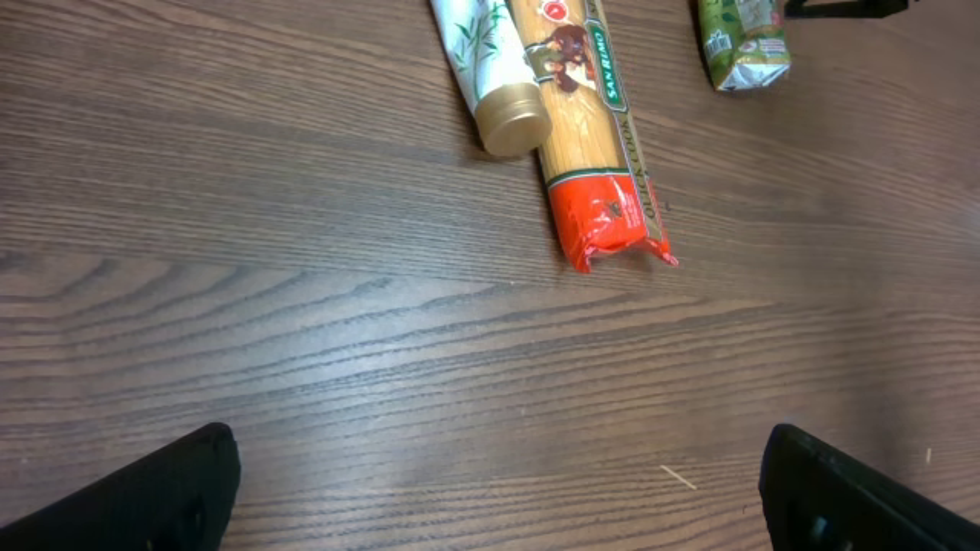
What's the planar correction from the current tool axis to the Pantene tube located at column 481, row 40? Go 0.7 centimetres left and 6.8 centimetres up.
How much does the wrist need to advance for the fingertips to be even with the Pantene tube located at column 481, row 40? Still 29.8 centimetres.
